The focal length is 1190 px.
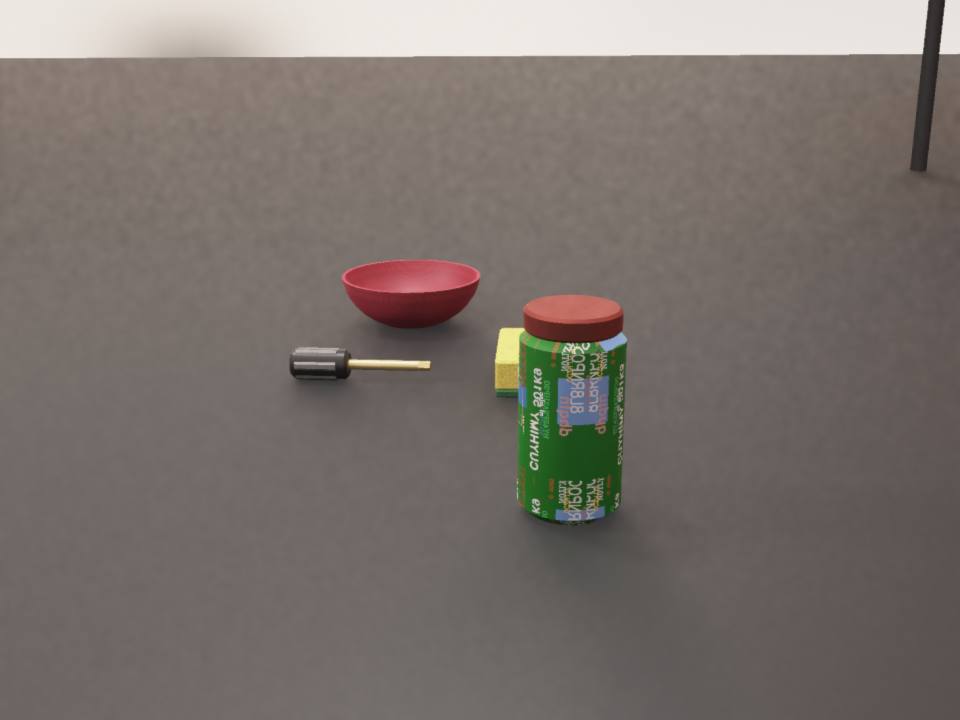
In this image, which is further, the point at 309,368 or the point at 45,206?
the point at 45,206

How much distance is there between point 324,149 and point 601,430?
1.795 meters

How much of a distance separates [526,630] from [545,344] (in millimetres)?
178

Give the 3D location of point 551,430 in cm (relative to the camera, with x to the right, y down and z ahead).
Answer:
(4.4, 4.3, 73.2)

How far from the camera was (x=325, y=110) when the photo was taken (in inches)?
123.48

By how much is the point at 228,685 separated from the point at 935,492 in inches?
19.21

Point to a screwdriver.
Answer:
(341, 364)

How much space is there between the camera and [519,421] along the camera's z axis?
2.481ft

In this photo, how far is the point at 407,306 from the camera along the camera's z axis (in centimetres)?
113.7

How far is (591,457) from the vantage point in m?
0.736

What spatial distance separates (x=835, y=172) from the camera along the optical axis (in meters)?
2.118

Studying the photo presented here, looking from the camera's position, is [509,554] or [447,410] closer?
[509,554]

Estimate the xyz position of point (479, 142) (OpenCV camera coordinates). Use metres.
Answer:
(-0.001, -0.461, 2.517)

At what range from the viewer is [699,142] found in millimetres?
2508

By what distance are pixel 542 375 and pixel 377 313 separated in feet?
1.492

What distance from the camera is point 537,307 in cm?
73.8

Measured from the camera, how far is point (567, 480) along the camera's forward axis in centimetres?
73.9

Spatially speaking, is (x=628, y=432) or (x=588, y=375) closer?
(x=588, y=375)

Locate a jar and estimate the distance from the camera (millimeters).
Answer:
(571, 408), 724 millimeters
